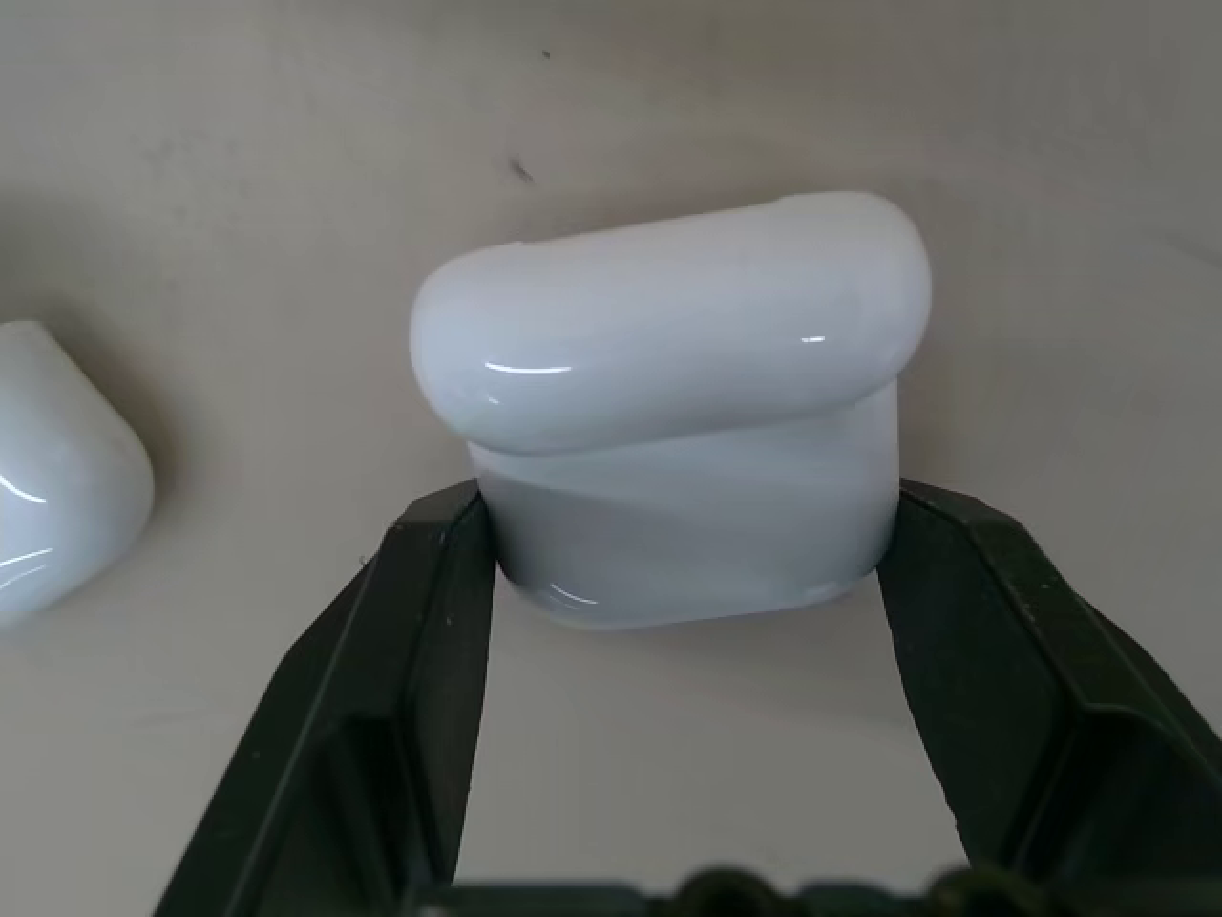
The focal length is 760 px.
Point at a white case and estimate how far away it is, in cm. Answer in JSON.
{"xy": [678, 411], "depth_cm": 7.4}
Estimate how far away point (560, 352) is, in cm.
7.1
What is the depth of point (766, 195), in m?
0.088
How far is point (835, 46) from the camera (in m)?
0.083
